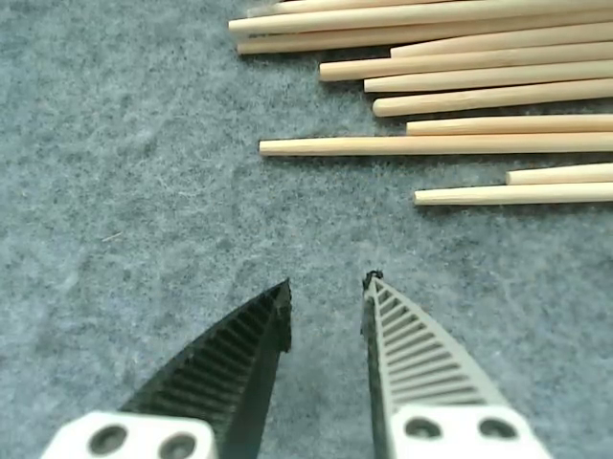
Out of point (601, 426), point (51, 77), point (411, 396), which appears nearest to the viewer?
point (411, 396)

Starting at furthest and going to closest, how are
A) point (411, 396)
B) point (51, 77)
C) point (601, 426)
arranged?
1. point (51, 77)
2. point (601, 426)
3. point (411, 396)

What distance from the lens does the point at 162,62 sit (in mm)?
144

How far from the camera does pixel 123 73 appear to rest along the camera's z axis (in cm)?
14.5

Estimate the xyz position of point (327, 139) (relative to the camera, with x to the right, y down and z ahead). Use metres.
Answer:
(0.006, -0.028, 0.133)

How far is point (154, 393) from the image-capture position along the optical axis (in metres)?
0.08

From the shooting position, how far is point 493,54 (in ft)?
0.43

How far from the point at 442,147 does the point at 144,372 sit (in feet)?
0.38

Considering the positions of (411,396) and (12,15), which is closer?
(411,396)

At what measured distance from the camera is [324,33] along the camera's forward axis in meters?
0.14

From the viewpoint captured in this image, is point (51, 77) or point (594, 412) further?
point (51, 77)

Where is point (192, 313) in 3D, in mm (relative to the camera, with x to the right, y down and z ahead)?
(-36, 27, 136)

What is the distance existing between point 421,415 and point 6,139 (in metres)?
0.15

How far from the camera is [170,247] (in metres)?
0.14

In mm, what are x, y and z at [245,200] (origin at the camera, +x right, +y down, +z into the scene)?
(-19, -9, 138)

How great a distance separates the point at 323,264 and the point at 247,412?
5.8 cm

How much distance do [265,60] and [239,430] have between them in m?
0.11

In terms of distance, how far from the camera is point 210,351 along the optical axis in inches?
3.67

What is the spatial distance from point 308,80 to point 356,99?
0.055 feet

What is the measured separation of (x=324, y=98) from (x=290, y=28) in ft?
0.08

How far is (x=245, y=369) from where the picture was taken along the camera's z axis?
0.09 meters

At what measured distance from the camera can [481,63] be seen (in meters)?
0.13
